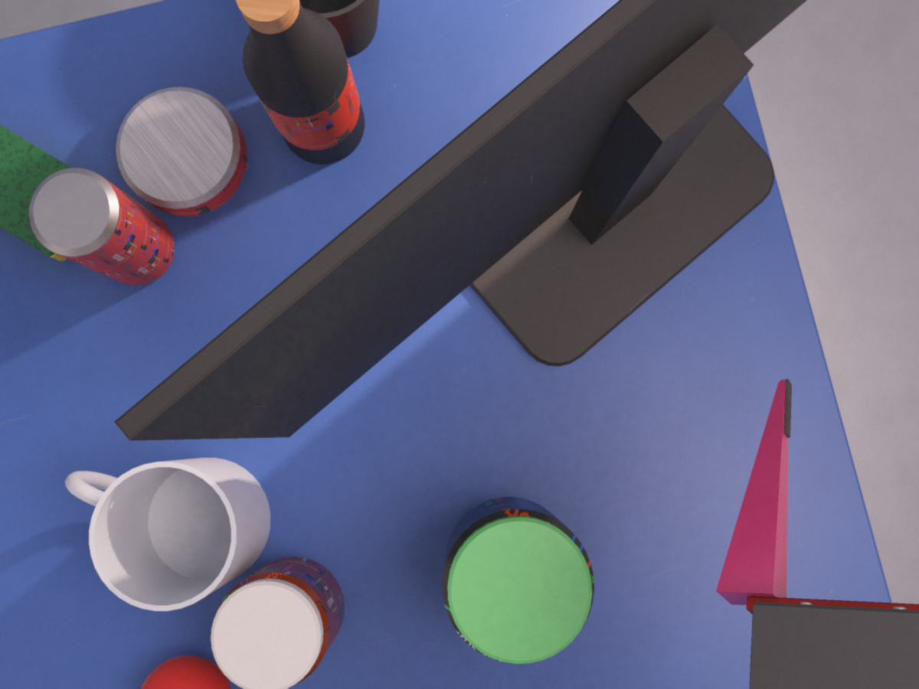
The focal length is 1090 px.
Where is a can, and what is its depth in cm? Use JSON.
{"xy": [181, 151], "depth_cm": 74.0}
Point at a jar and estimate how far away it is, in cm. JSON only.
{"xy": [277, 624], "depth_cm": 63.8}
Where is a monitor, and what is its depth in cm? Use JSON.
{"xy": [490, 202], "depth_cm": 46.8}
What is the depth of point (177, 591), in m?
0.692
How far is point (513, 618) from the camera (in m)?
0.604
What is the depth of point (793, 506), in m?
0.755
